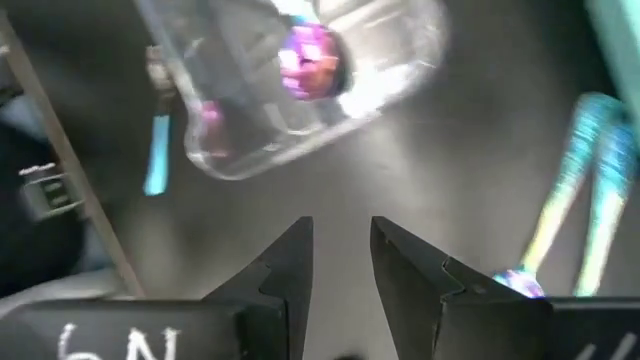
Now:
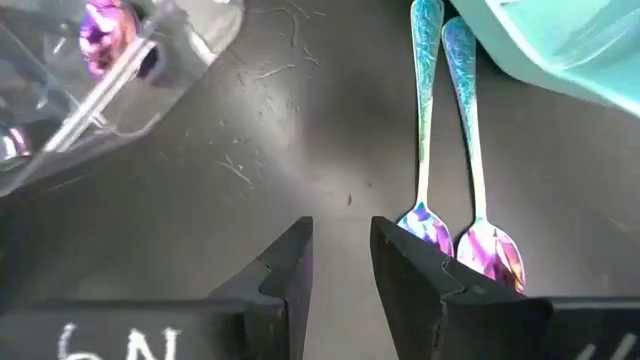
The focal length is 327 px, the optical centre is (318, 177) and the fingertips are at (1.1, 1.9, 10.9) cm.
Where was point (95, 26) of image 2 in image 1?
[306, 53]
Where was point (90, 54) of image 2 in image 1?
[294, 73]
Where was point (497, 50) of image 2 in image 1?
out of view
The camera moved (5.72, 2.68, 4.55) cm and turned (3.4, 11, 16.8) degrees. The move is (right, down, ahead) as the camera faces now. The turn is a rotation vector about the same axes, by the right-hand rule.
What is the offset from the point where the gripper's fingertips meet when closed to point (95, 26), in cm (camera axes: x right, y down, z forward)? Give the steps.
Same point in image 1: (306, 53)
Lens distortion: small
With the camera's turn undone = (306, 53) rotated by (-3.4, -11, -16.8) degrees = (210, 89)
Parallax in x = 210 - 95 = 115 px
Pixels from centre = 210 - 318 = -108 px
Depth = (focal length * move right - pixels from centre * move ahead) / parallax = (327 * 5.72 - (-108) * 4.55) / 115 = (1870.44 - (-491.4)) / 115 = 2361.84 / 115 = 20.5 cm
Right of the camera ~ -14.2 cm
Down from the camera ~ -9.6 cm
Offset = (right, down, depth) - fingertips = (-14.2, -9.6, 20.5) - (1.1, 1.9, 10.9) = (-15.3, -11.5, 9.6) cm
Between the fingers? no
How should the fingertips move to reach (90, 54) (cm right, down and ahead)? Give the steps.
Same point in image 1: (294, 73)
Lens distortion: small
With the camera's turn undone = (294, 73) rotated by (-3.4, -11, -16.8) degrees = (204, 111)
Parallax in x = 204 - 90 = 114 px
Pixels from centre = 204 - 318 = -114 px
Depth = (focal length * move right - pixels from centre * move ahead) / parallax = (327 * 5.72 - (-114) * 4.55) / 114 = (1870.44 - (-518.7)) / 114 = 2389.14 / 114 = 21.0 cm
Right of the camera ~ -14.9 cm
Down from the camera ~ -8.0 cm
Offset = (right, down, depth) - fingertips = (-14.9, -8.0, 21.0) - (1.1, 1.9, 10.9) = (-16.0, -9.9, 10.1) cm
Between the fingers? no
